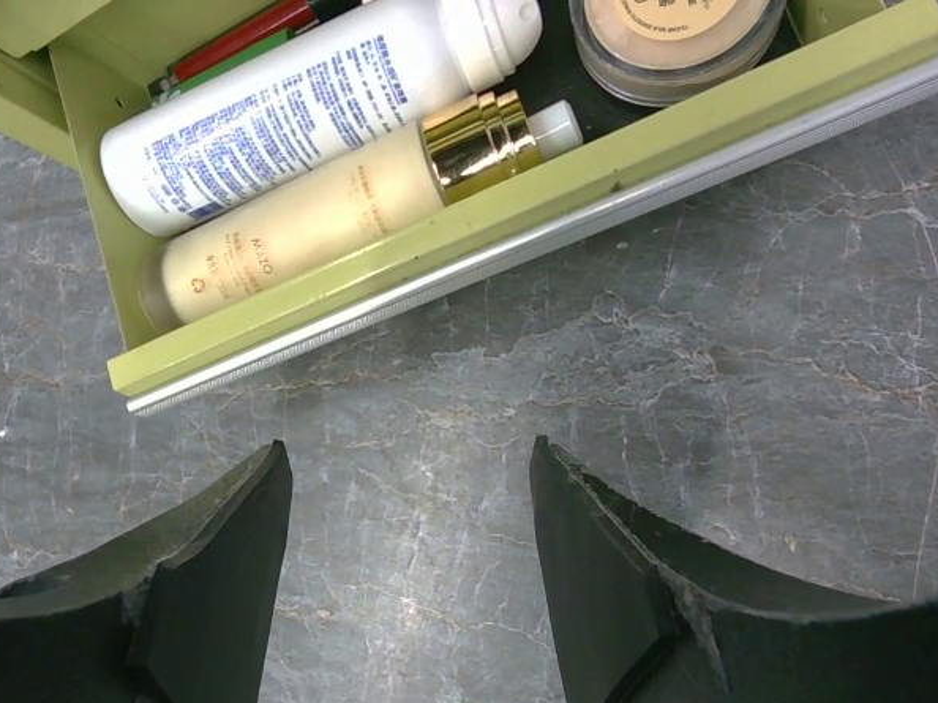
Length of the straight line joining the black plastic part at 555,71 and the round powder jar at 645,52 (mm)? 41
